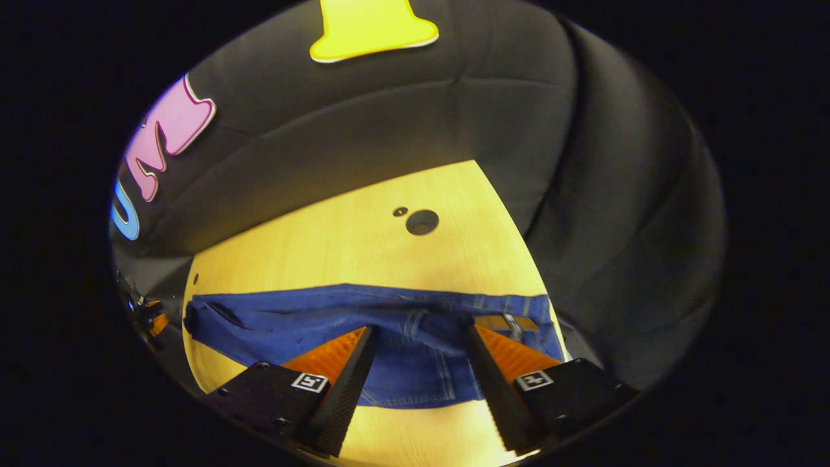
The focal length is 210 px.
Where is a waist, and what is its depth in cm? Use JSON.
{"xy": [454, 311], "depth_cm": 22.7}
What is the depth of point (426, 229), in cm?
31.5
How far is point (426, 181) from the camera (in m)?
0.39
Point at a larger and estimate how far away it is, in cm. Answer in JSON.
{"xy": [422, 222], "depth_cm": 32.6}
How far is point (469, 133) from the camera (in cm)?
30.5
